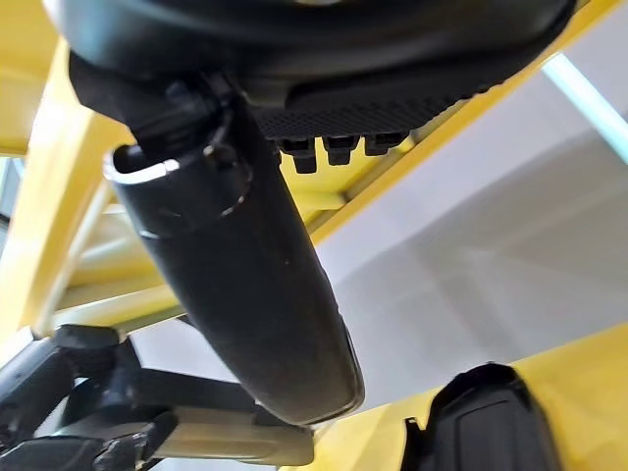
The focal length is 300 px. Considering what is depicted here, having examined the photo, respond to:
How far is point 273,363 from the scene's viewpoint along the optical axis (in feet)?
0.253

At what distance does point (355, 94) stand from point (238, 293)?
0.045m

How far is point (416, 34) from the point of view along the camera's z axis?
0.148 ft

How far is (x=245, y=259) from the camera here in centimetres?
5.8

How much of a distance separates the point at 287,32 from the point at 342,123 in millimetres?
27

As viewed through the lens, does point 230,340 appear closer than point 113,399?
Yes

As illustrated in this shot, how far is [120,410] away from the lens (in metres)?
0.235

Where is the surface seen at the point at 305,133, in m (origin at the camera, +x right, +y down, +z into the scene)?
(-0.002, -0.027, 0.072)

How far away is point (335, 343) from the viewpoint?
0.081 metres

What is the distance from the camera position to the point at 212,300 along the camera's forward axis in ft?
0.202

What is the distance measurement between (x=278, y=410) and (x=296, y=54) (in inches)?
3.64

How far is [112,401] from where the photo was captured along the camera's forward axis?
0.773 feet

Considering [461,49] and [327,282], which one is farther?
[327,282]

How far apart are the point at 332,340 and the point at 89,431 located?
252mm

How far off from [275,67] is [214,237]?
0.031m

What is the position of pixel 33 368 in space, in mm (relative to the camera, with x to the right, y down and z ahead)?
(-206, 92, 217)

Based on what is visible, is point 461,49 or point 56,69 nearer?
point 461,49

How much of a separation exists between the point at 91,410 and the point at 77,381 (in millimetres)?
29

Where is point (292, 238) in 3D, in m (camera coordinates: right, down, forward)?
(-0.004, -0.001, 0.062)

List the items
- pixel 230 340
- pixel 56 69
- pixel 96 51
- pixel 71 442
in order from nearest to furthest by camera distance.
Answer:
pixel 96 51 → pixel 230 340 → pixel 56 69 → pixel 71 442

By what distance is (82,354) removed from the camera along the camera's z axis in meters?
0.241

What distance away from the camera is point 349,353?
0.090m

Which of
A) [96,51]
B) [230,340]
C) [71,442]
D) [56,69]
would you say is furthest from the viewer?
[71,442]
